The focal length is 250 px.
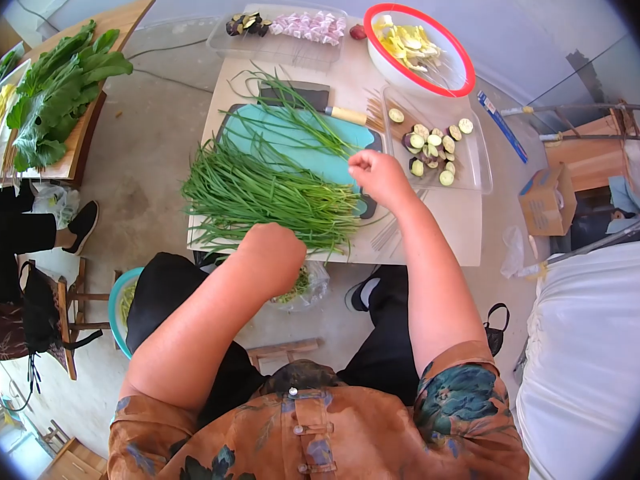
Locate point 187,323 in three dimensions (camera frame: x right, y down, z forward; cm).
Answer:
(-14.0, 9.0, 22.5)

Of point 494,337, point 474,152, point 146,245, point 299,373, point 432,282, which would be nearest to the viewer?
point 432,282

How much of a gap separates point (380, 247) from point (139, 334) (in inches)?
20.06

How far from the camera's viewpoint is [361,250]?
1.830 ft

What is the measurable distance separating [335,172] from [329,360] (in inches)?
26.24

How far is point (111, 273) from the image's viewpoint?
0.683m

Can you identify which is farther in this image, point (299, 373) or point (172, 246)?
point (172, 246)

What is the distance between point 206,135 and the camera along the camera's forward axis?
1.593 ft

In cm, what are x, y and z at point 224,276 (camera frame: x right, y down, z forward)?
(-10.1, 3.9, 24.7)

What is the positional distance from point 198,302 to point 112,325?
669 millimetres

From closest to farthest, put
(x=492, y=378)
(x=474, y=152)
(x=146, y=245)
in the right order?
(x=492, y=378) → (x=474, y=152) → (x=146, y=245)

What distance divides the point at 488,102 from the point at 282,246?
1455 mm

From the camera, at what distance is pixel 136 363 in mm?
205

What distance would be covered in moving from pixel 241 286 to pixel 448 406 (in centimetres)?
26.7

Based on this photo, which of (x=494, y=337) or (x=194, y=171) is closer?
(x=194, y=171)

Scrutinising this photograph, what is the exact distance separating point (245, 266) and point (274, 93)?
465mm

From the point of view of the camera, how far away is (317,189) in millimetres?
484

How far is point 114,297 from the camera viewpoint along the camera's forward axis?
0.563m

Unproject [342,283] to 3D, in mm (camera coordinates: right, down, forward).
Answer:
(79, 151, 840)

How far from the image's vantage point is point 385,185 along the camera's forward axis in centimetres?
35.7

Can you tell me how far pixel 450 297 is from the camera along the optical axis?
0.961 ft

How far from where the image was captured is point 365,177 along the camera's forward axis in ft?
1.260

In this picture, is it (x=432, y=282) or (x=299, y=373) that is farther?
(x=299, y=373)
